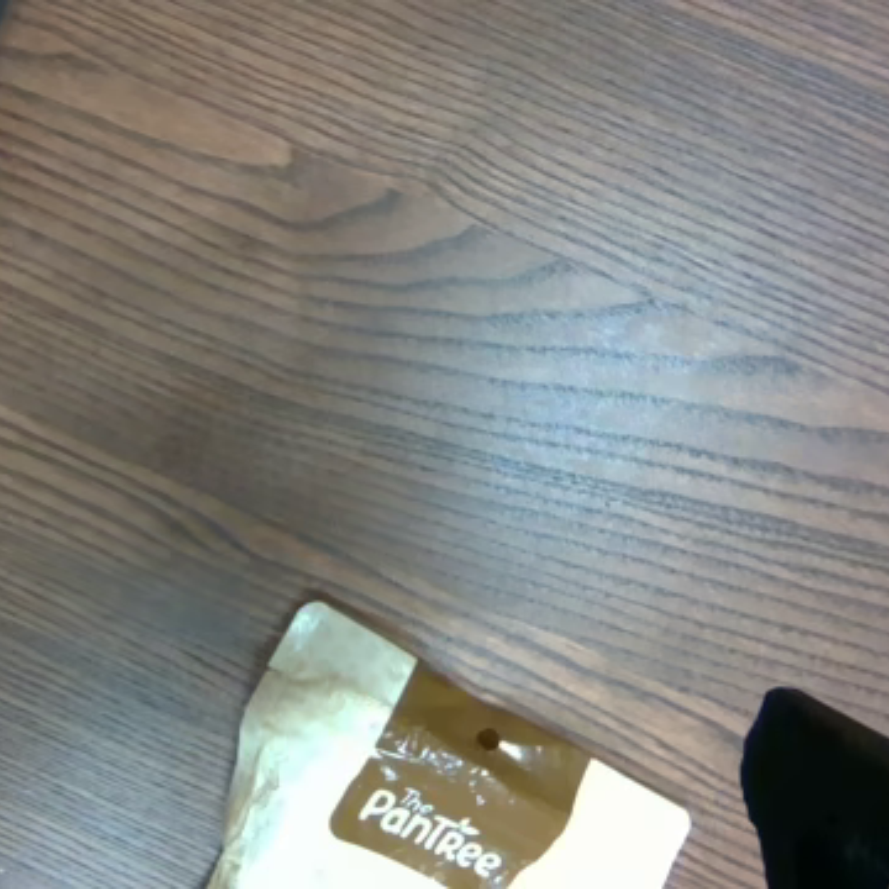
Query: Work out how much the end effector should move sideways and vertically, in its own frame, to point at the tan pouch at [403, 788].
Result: 2.4 cm to the right, then 14.9 cm down
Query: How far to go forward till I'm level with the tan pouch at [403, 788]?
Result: around 12.1 cm
